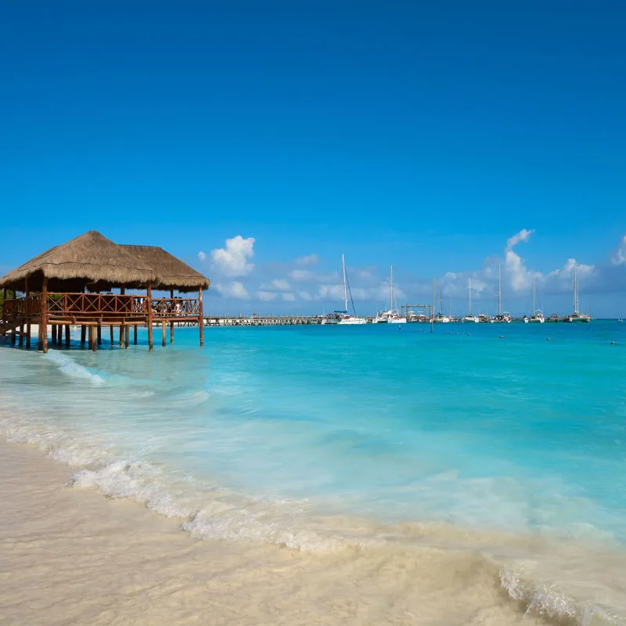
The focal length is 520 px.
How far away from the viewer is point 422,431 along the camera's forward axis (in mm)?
7746

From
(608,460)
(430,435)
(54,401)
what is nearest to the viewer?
(608,460)

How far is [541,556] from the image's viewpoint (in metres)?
3.46

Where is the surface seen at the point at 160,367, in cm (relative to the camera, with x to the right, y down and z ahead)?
(-470, 168, 1602)

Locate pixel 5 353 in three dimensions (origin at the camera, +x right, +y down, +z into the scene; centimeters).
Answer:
(-1172, 154, 1978)

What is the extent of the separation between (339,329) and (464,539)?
242ft

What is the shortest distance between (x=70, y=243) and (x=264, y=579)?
1995cm

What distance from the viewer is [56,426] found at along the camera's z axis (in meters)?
6.93

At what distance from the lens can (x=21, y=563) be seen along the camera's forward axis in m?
2.91

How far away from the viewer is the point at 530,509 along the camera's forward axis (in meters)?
4.47

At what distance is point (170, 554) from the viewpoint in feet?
10.3

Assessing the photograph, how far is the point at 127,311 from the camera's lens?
21.3 meters

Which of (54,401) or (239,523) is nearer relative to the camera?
(239,523)

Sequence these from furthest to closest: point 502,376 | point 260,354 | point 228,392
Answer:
point 260,354 > point 502,376 > point 228,392

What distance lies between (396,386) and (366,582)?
10114mm

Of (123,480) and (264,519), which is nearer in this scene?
(264,519)

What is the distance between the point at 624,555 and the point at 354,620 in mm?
2199

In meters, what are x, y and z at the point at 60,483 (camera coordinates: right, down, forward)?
(-2.16, 1.46, 4.44)

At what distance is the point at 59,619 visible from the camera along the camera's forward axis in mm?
2406

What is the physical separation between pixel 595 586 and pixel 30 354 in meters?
20.3

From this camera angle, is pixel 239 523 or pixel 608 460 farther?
pixel 608 460

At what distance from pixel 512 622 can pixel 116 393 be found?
9008 mm

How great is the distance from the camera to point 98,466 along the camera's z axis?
4965 mm
